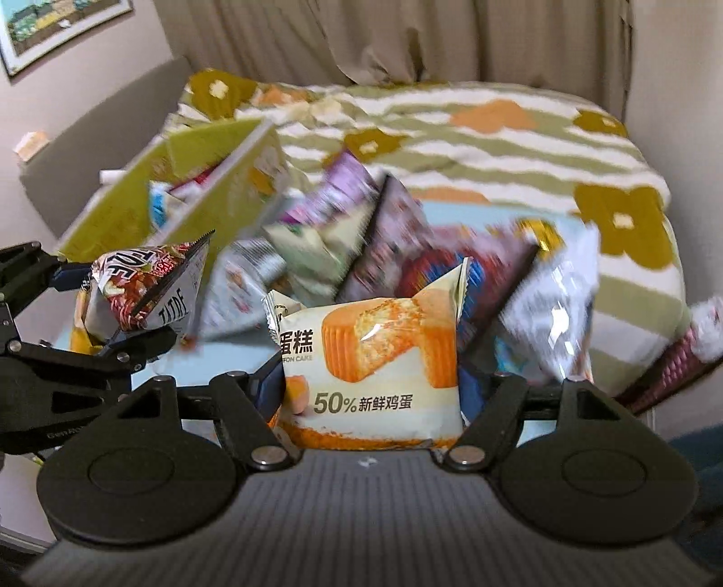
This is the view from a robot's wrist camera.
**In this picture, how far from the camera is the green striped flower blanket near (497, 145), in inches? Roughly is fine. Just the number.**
32

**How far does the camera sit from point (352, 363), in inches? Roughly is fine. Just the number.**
4

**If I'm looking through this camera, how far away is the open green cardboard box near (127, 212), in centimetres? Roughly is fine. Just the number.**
45

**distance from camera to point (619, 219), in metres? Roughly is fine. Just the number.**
0.56

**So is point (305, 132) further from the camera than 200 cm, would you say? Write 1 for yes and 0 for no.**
0

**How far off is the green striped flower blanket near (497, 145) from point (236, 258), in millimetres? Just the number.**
772

